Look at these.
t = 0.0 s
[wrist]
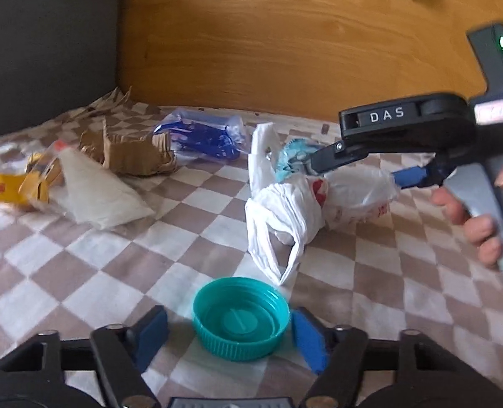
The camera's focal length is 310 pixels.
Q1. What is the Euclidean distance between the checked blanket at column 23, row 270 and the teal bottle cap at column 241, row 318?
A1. About 151 mm, straight-line.

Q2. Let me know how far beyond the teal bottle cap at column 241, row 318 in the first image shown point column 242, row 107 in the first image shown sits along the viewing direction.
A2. Approximately 436 mm.

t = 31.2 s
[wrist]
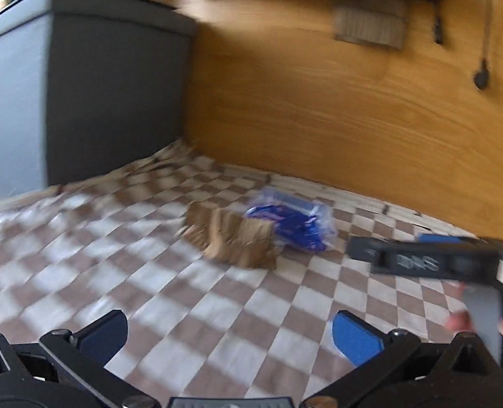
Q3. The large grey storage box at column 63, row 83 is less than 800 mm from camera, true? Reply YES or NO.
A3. YES

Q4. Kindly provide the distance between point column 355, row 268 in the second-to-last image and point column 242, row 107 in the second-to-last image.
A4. Best guess: 447 mm.

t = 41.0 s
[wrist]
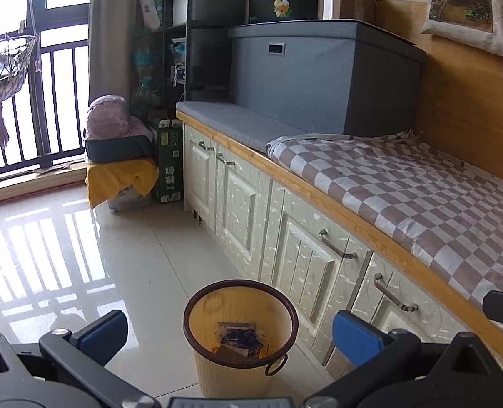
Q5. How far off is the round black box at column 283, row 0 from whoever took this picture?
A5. Its depth is about 1001 mm.

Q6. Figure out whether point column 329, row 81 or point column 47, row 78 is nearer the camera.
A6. Pretty sure it's point column 329, row 81.

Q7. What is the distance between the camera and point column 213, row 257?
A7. Maybe 1229 mm.

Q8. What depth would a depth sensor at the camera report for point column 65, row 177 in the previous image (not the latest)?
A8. About 433 mm.

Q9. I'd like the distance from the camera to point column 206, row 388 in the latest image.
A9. Maybe 636 mm.

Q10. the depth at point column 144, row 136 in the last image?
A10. I'd say 1383 mm.

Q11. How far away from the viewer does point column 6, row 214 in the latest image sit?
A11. 1424 mm, roughly.

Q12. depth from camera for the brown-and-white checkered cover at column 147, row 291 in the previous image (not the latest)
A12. Approximately 280 mm.

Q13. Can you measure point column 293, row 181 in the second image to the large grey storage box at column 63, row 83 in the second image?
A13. ~459 mm

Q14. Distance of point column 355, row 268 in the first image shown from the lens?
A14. Roughly 220 mm from the viewpoint.

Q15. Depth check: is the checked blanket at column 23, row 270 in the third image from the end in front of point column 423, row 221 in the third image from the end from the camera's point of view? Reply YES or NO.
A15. YES

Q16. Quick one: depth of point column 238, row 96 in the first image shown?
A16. That's 581 mm.

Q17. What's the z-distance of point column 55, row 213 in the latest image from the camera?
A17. About 1459 mm from the camera.

